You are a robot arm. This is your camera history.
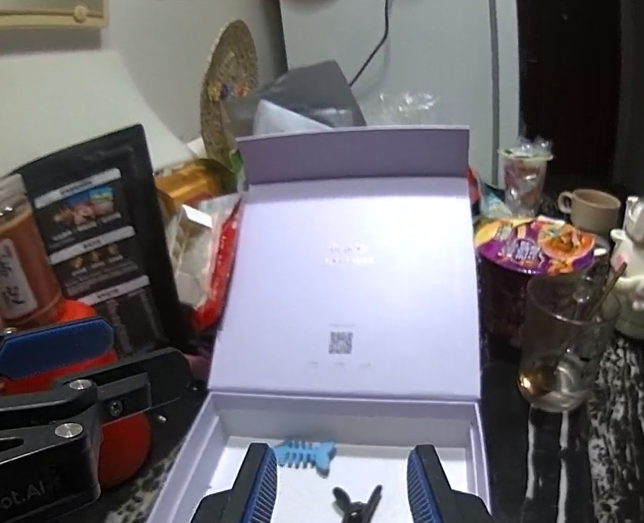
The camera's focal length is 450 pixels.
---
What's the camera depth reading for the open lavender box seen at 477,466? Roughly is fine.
~27 cm
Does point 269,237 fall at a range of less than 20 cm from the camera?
no
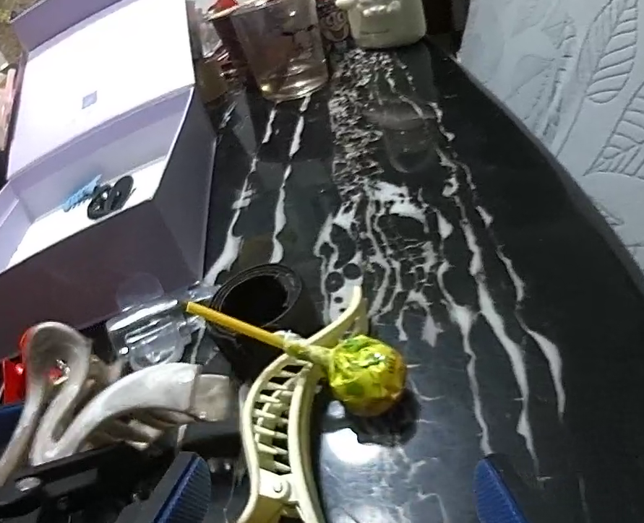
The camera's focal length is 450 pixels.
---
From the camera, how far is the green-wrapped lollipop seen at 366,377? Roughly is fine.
~14 cm
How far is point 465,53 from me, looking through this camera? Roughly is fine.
~81 cm
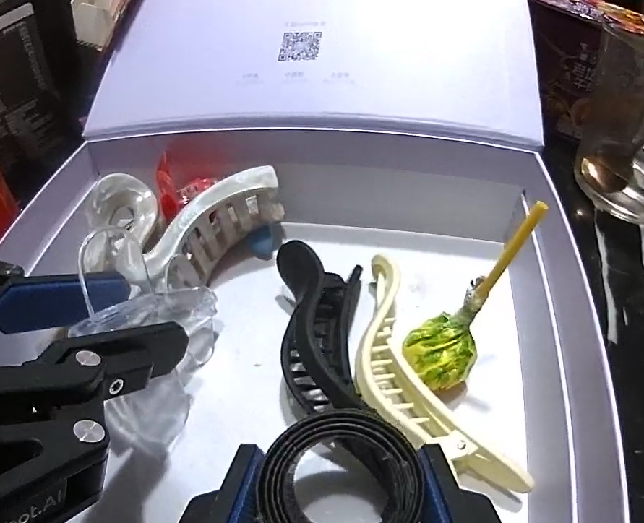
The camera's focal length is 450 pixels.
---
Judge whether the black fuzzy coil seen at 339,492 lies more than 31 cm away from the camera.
no
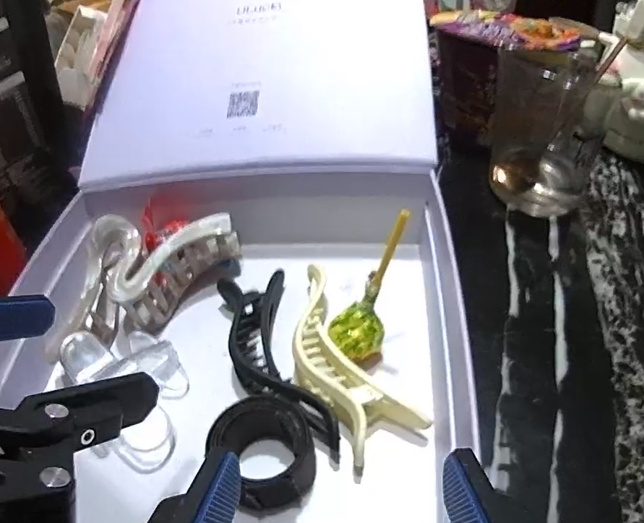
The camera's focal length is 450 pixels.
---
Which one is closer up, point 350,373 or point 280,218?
point 350,373
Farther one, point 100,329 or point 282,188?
point 282,188
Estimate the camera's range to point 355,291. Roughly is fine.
~24 cm
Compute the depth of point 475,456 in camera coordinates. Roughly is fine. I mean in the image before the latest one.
~12 cm
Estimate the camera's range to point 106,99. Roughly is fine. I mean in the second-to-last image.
~21 cm
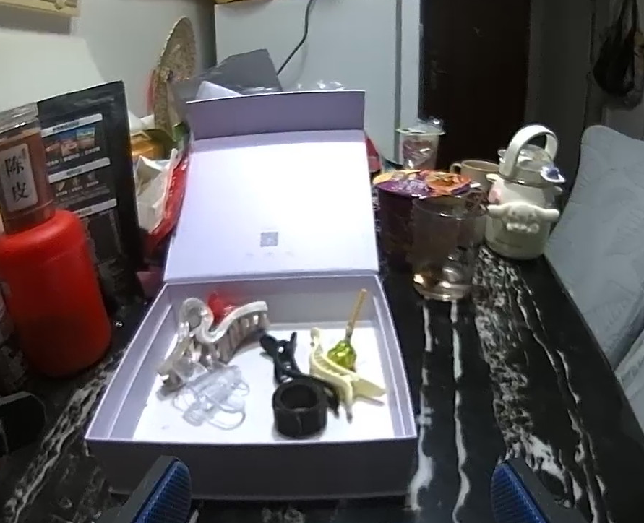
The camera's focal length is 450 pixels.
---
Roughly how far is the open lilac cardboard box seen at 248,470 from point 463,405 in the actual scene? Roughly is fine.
~19 cm
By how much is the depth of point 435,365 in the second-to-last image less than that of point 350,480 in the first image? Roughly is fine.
13 cm
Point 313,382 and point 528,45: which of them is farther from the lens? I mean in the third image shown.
point 528,45
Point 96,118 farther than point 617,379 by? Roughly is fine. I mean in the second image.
~24 cm
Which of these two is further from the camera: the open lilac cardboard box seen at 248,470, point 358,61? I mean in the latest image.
point 358,61
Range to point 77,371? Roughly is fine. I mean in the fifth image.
~40 cm
